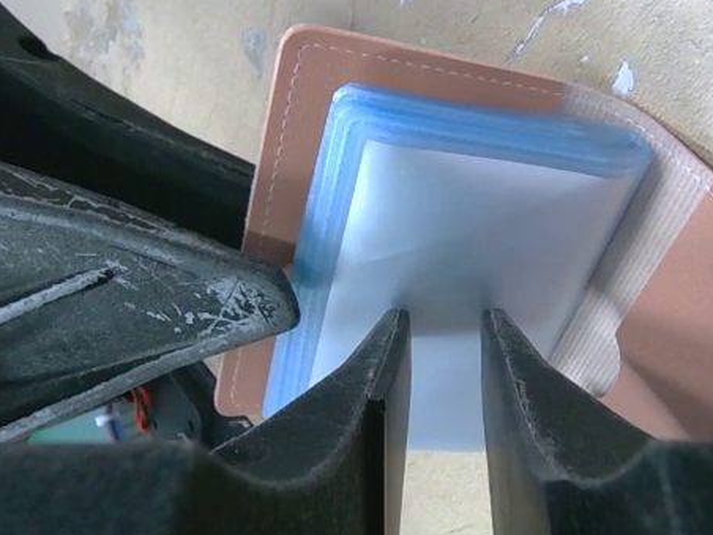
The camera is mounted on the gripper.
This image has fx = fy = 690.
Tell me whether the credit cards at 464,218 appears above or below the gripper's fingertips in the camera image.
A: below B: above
B
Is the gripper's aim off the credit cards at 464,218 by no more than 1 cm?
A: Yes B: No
B
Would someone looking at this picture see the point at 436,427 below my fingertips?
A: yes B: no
A
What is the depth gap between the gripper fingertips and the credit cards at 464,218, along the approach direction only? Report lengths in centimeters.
1.0 cm
